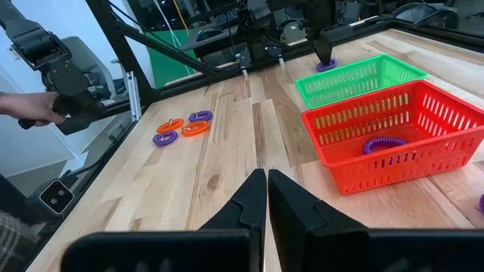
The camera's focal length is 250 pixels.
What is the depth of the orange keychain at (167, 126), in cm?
56.2
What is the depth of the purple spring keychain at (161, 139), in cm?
53.0
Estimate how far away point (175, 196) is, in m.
0.354
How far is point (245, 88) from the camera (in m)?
0.629
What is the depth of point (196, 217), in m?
0.306
